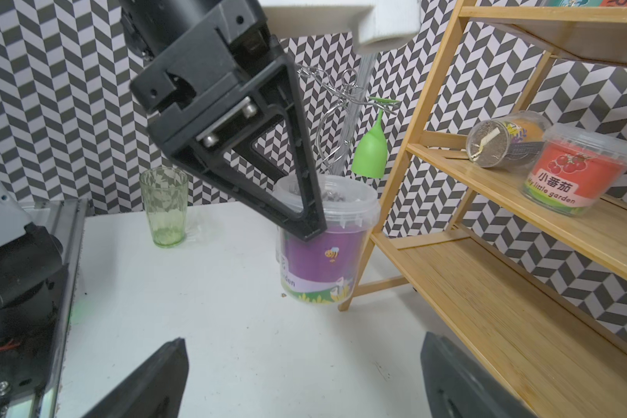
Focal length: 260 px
- Does the seed container seen at x=327, y=254 lie left or right of the jaws?
- right
- what's the forward distance to the seed container seen at x=327, y=254 from the fingertips along the gripper's axis
No need to be exact.
- about 58 millimeters
